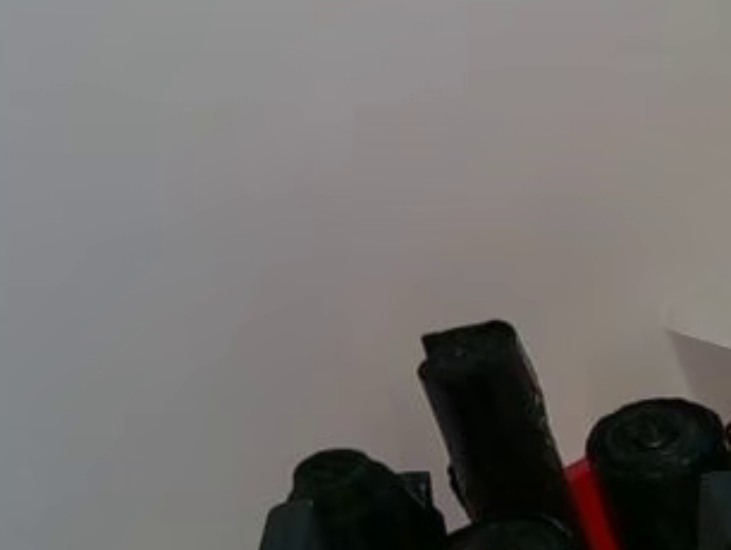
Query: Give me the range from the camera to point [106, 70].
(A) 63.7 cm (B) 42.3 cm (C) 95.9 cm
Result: (B) 42.3 cm
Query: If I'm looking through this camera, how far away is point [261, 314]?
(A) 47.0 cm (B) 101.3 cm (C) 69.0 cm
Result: (A) 47.0 cm
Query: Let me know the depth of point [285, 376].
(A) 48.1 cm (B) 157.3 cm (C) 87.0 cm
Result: (A) 48.1 cm
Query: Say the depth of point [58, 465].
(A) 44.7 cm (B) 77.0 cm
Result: (A) 44.7 cm
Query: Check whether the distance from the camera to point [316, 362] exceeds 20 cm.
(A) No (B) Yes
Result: (B) Yes
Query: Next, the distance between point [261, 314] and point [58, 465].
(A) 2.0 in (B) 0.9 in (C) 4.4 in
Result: (C) 4.4 in
